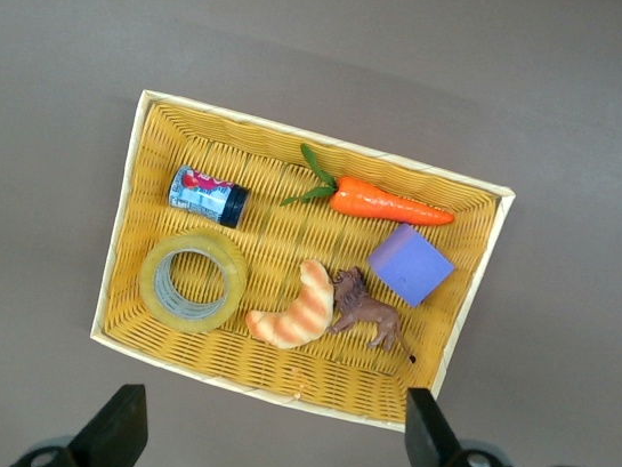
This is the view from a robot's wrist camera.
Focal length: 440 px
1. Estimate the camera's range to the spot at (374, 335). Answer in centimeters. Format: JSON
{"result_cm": 53.3}
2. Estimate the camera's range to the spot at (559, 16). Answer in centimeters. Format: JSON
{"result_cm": 47.9}
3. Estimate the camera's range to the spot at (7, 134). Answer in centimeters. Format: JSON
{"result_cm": 50.6}
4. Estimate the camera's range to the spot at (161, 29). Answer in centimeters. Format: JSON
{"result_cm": 48.6}
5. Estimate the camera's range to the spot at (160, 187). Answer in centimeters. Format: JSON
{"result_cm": 49.9}
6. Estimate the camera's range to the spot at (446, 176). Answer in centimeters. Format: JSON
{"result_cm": 44.4}
